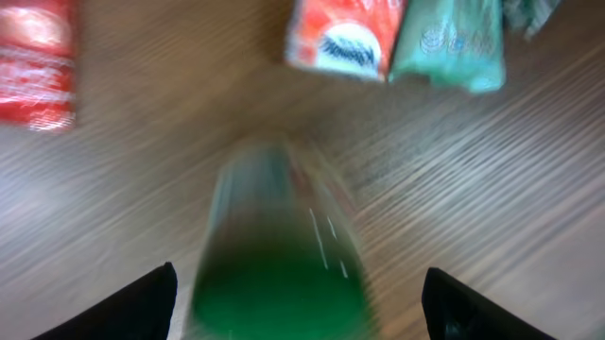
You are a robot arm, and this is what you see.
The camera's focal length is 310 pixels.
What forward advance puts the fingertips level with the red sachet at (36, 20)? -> 9.3 centimeters
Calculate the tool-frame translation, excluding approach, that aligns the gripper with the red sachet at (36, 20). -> left 12.9 centimeters, then up 7.5 centimeters
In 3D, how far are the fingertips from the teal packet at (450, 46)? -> 14.9 centimeters
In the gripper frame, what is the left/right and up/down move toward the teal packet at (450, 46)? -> right 8.2 centimeters, then up 6.3 centimeters
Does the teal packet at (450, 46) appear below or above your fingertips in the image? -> above
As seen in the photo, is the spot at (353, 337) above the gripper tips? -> no
